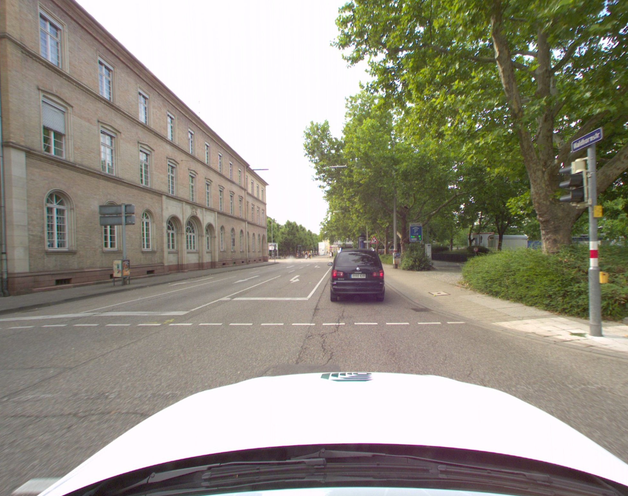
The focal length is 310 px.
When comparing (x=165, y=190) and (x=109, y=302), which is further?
(x=165, y=190)

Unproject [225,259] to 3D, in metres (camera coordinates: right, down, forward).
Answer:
(-9.60, 1.22, 35.39)

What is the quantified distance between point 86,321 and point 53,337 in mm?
1619

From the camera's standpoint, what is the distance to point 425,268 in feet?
73.3

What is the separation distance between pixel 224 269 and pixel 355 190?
1524 cm

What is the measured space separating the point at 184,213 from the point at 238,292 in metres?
16.4

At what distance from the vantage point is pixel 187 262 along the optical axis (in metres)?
27.8

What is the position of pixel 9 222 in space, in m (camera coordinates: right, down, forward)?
(-11.85, -0.95, 13.42)

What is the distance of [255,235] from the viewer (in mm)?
48693

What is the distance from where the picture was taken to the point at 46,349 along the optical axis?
18.8 feet

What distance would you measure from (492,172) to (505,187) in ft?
38.8

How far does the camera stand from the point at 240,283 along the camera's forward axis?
54.8 feet

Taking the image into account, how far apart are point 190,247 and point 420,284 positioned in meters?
22.8

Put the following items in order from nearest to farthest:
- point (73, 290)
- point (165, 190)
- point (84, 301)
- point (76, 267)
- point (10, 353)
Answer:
point (10, 353), point (84, 301), point (73, 290), point (76, 267), point (165, 190)

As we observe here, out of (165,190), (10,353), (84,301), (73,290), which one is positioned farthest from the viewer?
(165,190)

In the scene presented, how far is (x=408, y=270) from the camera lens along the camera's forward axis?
72.6ft

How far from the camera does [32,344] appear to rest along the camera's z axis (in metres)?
6.14

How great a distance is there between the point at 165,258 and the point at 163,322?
17560mm

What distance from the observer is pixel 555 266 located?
272 inches

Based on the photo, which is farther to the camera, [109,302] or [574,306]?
[109,302]

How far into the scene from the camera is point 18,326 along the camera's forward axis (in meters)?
8.06

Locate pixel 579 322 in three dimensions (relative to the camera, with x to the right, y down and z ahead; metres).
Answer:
(5.41, 1.50, 5.82)

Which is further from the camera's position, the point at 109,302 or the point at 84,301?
the point at 84,301
